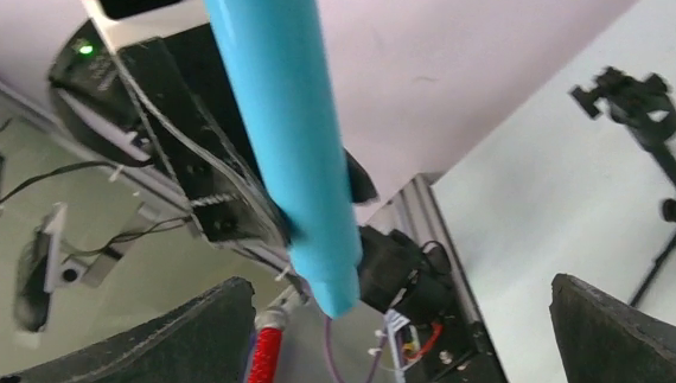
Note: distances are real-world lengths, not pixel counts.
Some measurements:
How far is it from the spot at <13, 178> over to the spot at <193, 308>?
85.4 cm
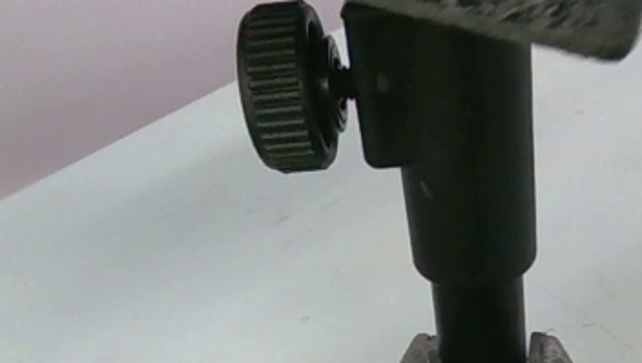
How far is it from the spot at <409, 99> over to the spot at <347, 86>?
1.0 cm
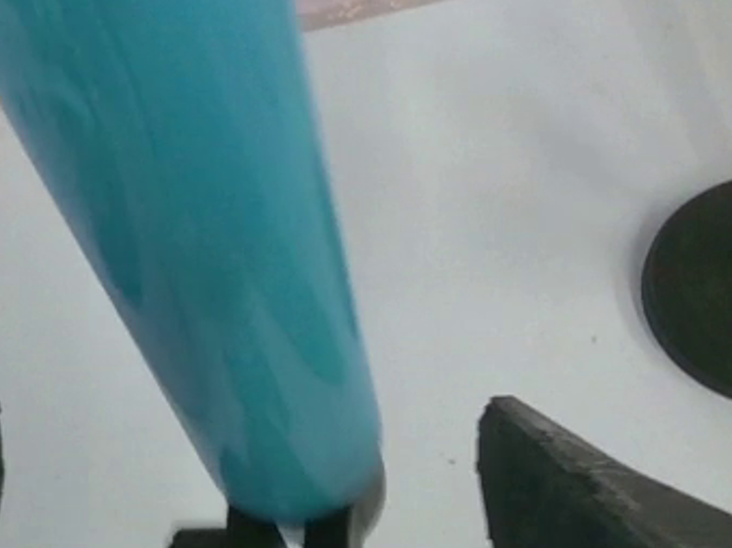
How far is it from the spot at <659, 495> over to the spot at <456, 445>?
31.5 cm
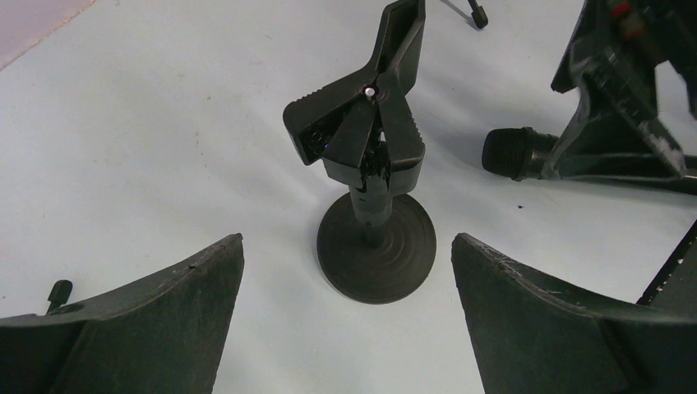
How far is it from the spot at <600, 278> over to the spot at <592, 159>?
13.8 cm
